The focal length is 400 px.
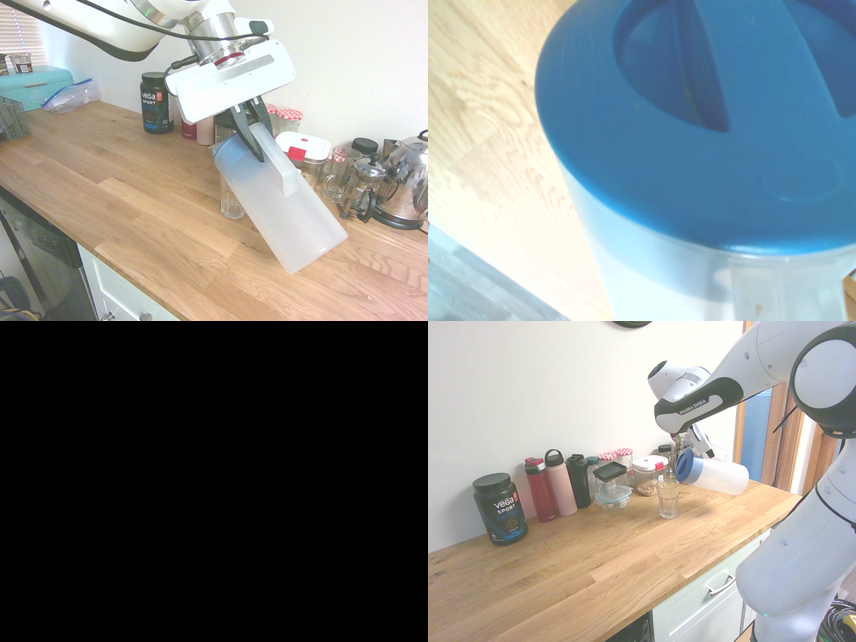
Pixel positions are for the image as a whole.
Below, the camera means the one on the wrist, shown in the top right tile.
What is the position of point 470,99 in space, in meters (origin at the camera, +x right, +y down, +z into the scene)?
(-0.142, -0.047, 0.336)

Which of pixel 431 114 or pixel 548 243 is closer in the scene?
pixel 431 114

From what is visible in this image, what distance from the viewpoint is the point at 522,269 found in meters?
0.45

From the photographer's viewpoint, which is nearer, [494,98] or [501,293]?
[494,98]

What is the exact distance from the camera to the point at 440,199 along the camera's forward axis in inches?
14.80

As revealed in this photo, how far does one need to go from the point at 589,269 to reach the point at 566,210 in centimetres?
9.4

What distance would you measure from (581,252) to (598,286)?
6.2cm

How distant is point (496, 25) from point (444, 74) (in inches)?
2.25

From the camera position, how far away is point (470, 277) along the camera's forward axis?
52.80 inches

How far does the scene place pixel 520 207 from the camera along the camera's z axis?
1.326 feet

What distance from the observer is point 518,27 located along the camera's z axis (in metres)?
0.32

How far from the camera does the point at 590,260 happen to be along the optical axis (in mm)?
467

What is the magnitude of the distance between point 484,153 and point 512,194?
0.169 feet

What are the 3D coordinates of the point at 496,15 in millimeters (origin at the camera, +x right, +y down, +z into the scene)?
(-111, -108, 311)

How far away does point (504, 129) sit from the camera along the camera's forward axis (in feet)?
1.17

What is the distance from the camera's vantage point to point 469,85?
1.085 feet

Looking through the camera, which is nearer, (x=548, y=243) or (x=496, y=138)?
(x=496, y=138)
